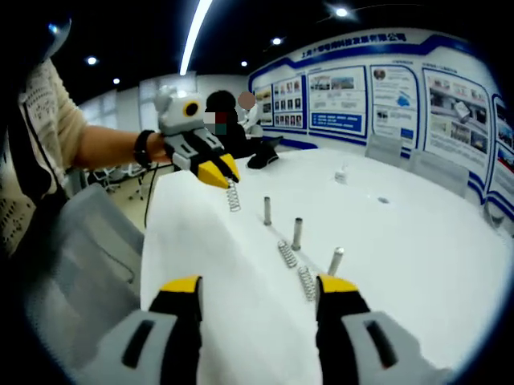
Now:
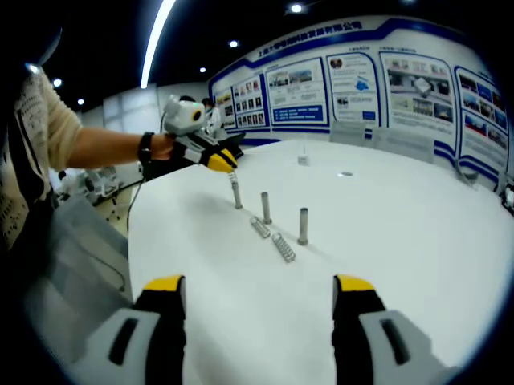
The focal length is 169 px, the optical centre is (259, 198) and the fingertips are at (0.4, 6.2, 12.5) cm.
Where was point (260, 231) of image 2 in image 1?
[286, 257]
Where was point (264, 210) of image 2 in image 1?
[295, 235]
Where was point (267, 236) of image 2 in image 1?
[292, 265]
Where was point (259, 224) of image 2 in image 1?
[286, 248]
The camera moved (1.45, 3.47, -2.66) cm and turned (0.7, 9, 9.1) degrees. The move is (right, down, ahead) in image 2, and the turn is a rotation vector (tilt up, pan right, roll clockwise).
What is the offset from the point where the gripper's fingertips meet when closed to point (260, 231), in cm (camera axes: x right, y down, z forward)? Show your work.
Same point in image 1: (286, 257)
Lens distortion: too large to triangulate
Depth by eye ≈ 27.2 cm
Right of the camera ≈ 0.1 cm
Down from the camera ≈ 5.5 cm
From the fingertips = (right, down, depth) − fingertips = (0.1, 5.5, 27.2) − (0.4, 6.2, 12.5) = (-0.3, -0.7, 14.7) cm
Would closing now pinch that exact spot? no
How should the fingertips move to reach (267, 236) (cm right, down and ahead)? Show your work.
Same point in image 1: (292, 265)
Lens distortion: too large to triangulate
Depth by eye ≈ 26.3 cm
Right of the camera ≈ 1.1 cm
Down from the camera ≈ 6.0 cm
From the fingertips = (right, down, depth) − fingertips = (1.1, 6.0, 26.3) − (0.4, 6.2, 12.5) = (0.7, -0.2, 13.8) cm
Would closing now pinch that exact spot? no
